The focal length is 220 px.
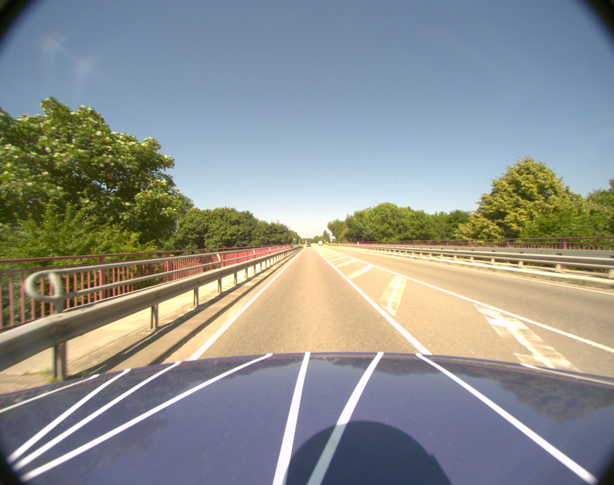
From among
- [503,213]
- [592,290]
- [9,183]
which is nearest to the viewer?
[9,183]

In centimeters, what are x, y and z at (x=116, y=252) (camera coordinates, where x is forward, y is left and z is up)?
(583, 518, -21)

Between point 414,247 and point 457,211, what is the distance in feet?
204

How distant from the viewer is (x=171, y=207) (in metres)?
8.29

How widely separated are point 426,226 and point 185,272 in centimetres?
6938

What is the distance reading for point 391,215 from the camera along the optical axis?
222ft

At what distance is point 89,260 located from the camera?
18.4 feet

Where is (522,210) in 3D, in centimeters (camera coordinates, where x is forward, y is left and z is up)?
(1347, -1338, 215)

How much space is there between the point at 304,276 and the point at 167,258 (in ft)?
19.0

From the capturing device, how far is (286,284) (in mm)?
8918

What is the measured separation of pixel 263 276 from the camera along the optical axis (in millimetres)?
10274

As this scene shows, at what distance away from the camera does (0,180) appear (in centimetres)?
510

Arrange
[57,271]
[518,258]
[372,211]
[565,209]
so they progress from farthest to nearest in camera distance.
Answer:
[372,211] > [565,209] > [518,258] > [57,271]

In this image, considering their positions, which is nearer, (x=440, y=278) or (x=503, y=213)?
(x=440, y=278)

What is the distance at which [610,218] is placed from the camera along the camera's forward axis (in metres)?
10.3

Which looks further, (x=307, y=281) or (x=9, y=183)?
(x=307, y=281)

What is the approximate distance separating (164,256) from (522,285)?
11815 mm

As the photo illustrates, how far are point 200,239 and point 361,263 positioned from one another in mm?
45860

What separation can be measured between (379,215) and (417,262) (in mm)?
44583

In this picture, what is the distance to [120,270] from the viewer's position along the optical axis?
6.46 meters

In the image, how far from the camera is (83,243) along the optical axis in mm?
5549

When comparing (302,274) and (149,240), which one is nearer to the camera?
(149,240)

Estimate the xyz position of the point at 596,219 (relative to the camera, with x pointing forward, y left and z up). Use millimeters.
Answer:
(11911, -15909, 1417)
